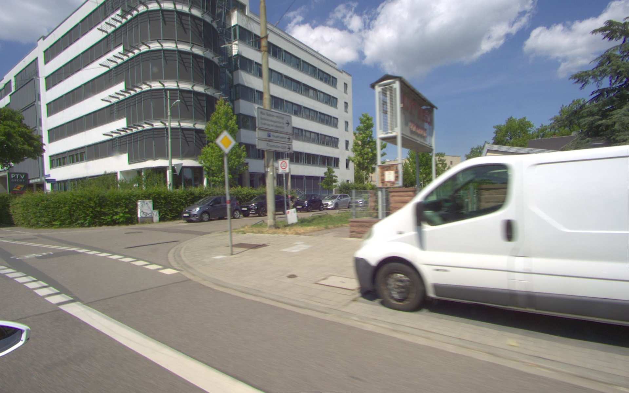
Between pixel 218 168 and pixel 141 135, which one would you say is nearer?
pixel 218 168

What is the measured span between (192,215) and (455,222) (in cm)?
1697

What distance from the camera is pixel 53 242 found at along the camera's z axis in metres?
11.8

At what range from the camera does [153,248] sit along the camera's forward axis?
9763 mm

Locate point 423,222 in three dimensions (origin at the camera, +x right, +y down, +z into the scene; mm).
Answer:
(1306, 229, 3860)

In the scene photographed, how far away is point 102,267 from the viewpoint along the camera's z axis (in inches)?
286

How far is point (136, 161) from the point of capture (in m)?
28.3

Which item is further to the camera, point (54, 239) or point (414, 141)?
point (54, 239)

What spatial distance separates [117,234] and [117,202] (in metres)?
5.75

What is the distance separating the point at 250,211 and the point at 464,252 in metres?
19.0

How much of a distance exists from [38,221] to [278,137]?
16.2 metres

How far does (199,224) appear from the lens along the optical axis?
17.2 metres

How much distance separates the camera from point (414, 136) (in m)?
11.4

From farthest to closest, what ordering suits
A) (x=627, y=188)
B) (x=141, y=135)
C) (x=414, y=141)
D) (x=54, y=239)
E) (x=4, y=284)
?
(x=141, y=135) > (x=54, y=239) > (x=414, y=141) > (x=4, y=284) > (x=627, y=188)

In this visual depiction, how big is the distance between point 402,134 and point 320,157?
38.6 meters

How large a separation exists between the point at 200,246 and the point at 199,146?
65.5 ft

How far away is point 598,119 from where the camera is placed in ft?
146

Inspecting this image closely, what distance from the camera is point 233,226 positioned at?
624 inches

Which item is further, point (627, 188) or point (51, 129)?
point (51, 129)

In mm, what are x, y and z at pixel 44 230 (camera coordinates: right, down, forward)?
(-14138, 1416, 16821)

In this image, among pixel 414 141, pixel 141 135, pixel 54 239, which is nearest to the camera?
pixel 414 141

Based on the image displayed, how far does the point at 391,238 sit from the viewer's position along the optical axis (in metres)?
4.32

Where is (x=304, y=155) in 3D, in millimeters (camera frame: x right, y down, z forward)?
(-1453, -6334, 44597)
